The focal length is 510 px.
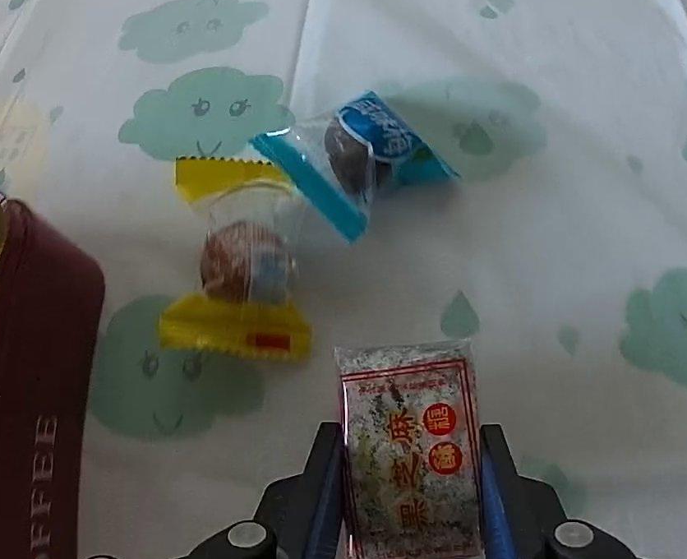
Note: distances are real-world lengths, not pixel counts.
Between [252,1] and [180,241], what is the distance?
11.5 cm

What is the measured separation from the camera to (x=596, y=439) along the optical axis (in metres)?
0.130

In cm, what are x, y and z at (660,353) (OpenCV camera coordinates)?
(9.9, 2.3, 13.6)

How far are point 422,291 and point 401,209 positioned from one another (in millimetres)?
28

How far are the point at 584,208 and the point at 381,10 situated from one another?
0.114 m

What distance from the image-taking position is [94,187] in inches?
6.62

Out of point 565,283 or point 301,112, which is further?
point 301,112

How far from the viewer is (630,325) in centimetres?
14.0

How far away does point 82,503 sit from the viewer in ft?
0.434

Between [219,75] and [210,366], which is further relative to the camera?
[219,75]

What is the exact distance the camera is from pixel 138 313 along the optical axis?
0.151m

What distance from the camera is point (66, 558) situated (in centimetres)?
12.1

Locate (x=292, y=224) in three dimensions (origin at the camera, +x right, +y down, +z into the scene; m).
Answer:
(-0.016, -0.017, 0.153)

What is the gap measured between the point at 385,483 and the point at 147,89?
0.550ft

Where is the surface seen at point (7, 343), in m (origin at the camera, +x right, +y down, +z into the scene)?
(-0.083, 0.014, 0.104)

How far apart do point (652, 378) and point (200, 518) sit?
0.143 meters

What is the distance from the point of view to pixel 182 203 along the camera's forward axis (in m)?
0.162

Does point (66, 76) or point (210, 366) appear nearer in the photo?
point (210, 366)

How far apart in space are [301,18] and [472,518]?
188 mm

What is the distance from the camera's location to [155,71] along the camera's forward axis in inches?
7.26

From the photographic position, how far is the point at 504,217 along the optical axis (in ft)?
0.506
